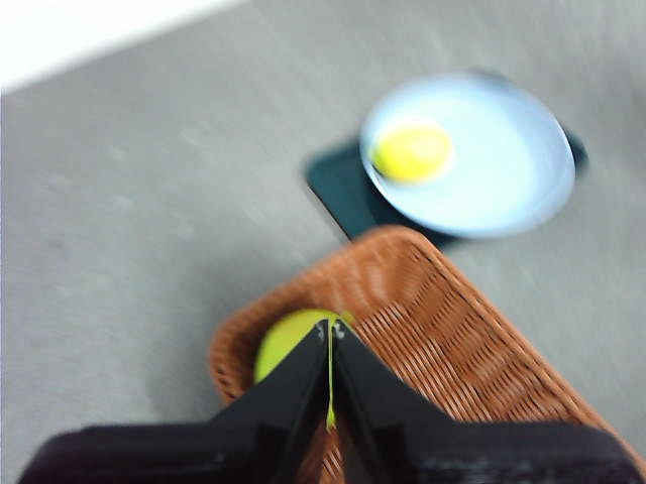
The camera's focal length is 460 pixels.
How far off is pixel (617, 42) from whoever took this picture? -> Around 59.9 centimetres.
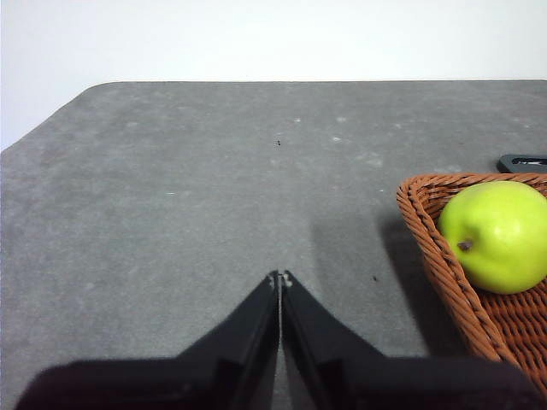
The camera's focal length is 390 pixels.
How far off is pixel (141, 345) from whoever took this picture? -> Around 24.9 centimetres.
